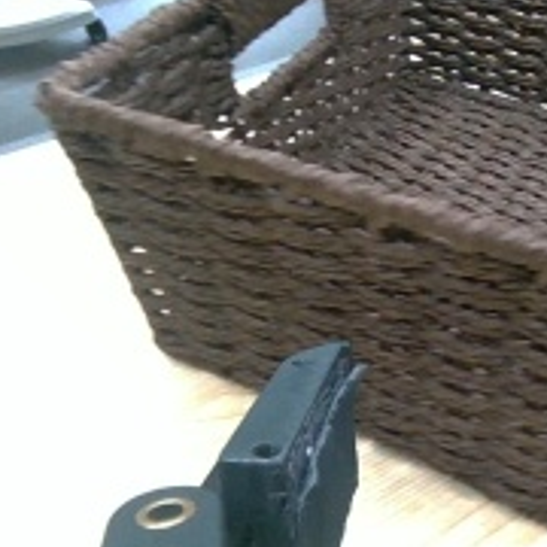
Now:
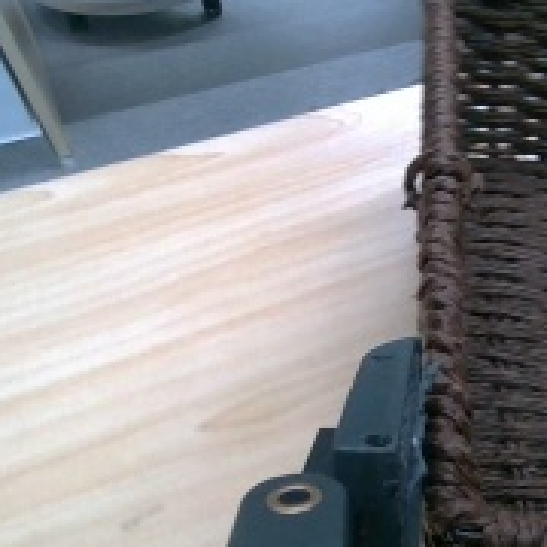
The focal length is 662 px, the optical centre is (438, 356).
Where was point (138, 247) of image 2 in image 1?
out of view
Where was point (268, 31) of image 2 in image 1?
hidden
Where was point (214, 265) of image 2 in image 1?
[38, 254]
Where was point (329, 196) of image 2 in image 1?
hidden
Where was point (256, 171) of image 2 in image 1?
hidden
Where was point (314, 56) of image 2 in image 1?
hidden
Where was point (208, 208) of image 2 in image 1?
[34, 205]
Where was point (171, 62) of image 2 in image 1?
hidden
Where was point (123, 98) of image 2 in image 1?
[10, 130]
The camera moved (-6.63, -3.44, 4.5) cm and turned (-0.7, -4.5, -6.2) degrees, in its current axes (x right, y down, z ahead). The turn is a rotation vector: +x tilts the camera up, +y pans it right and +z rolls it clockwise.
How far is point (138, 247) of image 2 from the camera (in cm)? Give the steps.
In image 1: out of view, so can't triangulate
Depth by eye ≈ 30.4 cm
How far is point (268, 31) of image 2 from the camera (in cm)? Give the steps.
In image 1: hidden, so can't triangulate
Depth by eye ≈ 162.7 cm
